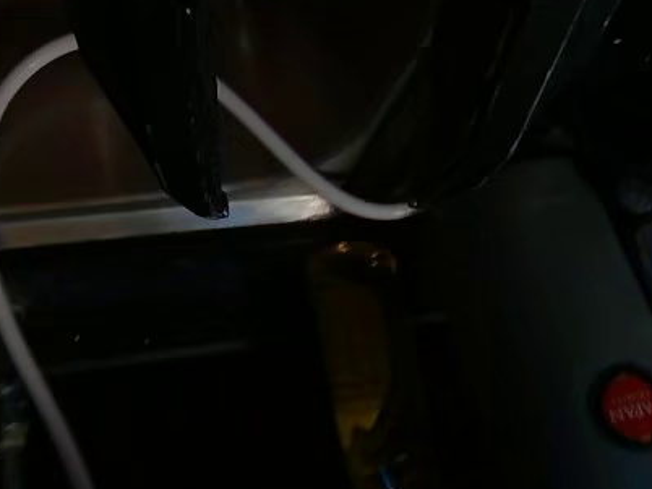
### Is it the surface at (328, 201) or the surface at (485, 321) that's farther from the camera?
The surface at (328, 201).

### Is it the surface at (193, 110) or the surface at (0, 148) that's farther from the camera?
The surface at (0, 148).

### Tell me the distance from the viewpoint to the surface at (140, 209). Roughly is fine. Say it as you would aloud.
Forty-three centimetres.

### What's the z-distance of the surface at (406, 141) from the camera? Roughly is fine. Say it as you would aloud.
Thirty-nine centimetres.

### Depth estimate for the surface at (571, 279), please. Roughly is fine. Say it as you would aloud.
Thirty-nine centimetres.

